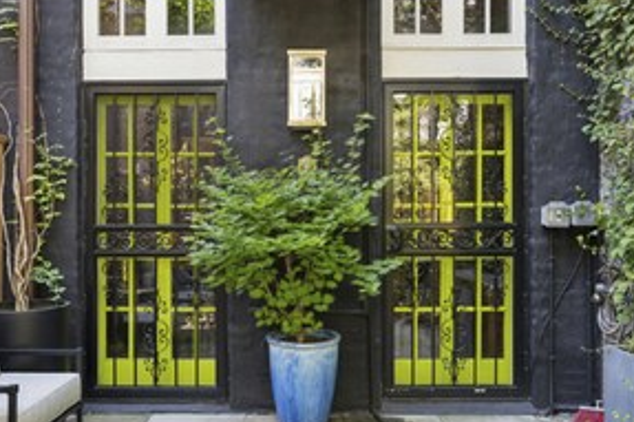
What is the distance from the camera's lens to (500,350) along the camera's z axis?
13.6ft

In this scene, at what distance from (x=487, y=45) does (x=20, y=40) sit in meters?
3.11

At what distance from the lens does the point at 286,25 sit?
4.07 metres

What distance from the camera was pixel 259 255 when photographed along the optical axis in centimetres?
348

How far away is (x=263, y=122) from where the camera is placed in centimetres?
404

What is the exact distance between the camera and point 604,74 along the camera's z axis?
12.1 feet

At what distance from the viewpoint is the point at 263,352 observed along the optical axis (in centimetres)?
397

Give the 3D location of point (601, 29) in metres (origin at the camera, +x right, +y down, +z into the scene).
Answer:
(1.74, -1.11, 3.79)

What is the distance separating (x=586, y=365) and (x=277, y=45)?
9.80 feet

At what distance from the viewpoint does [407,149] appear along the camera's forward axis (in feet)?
13.6

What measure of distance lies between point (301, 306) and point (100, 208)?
1600 mm

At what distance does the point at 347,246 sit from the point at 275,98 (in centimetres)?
112

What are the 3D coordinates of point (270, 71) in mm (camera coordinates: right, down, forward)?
(-321, -927, 4058)

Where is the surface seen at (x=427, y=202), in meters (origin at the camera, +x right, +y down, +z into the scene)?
(0.75, -0.05, 4.13)

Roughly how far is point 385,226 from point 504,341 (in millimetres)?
1157

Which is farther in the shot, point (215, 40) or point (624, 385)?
point (215, 40)

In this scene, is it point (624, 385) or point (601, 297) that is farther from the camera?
point (601, 297)

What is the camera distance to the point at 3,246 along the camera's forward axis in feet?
12.8

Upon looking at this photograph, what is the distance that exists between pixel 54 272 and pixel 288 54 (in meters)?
2.12

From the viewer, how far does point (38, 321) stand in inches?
132
